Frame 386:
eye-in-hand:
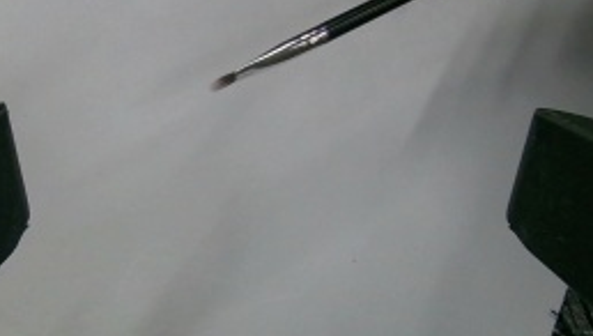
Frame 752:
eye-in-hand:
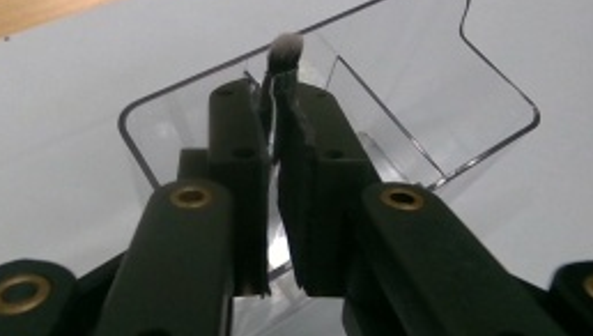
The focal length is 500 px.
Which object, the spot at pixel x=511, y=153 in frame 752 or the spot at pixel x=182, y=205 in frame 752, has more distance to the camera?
the spot at pixel x=511, y=153 in frame 752
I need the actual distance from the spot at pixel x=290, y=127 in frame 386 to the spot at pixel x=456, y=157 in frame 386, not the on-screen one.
7.6 cm
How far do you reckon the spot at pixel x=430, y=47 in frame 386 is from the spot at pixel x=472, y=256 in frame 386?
10.7 cm
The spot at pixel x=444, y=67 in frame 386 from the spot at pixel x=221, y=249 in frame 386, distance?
14.5 cm
